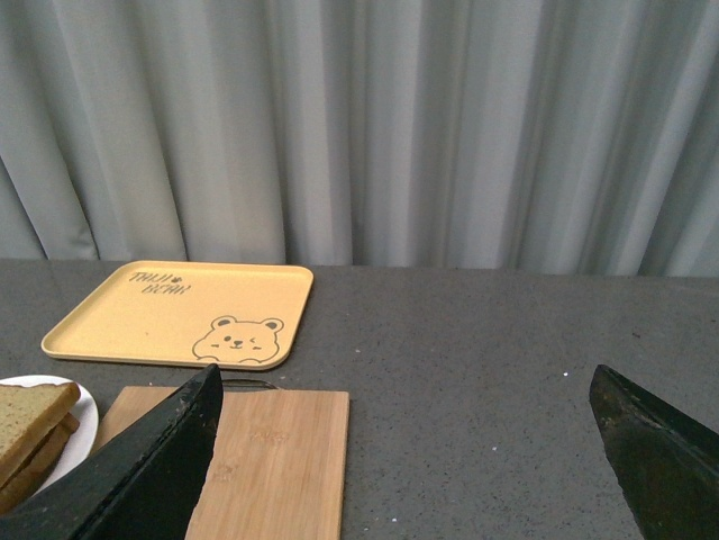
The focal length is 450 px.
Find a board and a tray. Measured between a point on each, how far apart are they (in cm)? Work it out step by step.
Board: at (271, 461), depth ≈ 39.5 cm
Tray: at (181, 309), depth ≈ 62.5 cm
Offset in the image plane ≈ 20.8 cm
Depth offset = 62.5 - 39.5 = 23.0 cm
Total distance = √(offset in the image plane² + depth offset²) = √(20.8² + 23.0²) = 31.0 cm
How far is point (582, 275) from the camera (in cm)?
70.7
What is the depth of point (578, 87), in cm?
60.9
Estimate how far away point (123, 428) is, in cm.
43.3
